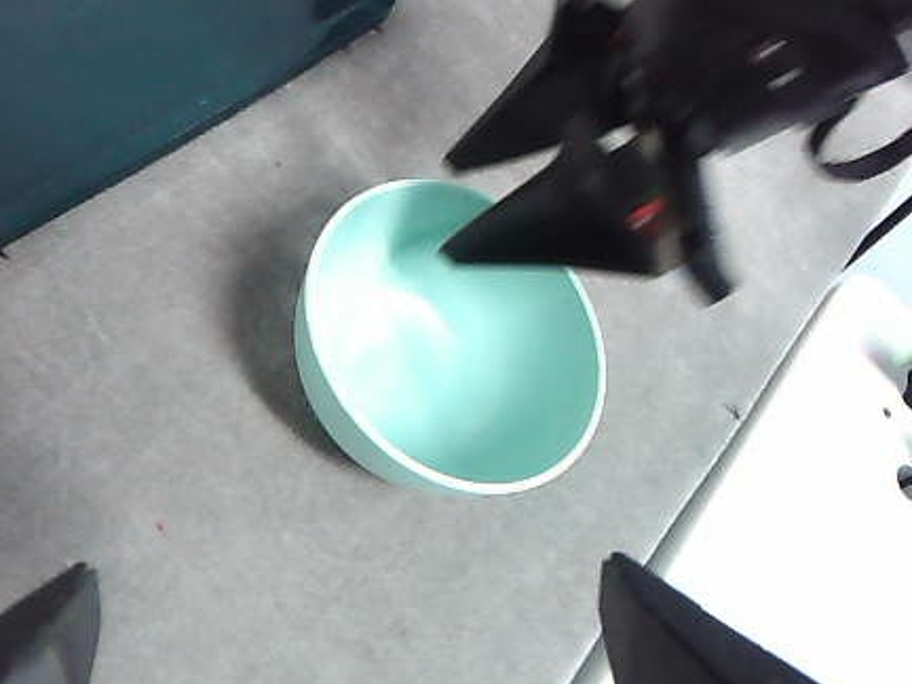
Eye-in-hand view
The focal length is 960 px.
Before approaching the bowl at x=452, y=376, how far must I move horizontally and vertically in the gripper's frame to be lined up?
1.6 in right, then 2.9 in down
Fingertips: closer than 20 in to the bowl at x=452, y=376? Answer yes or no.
yes
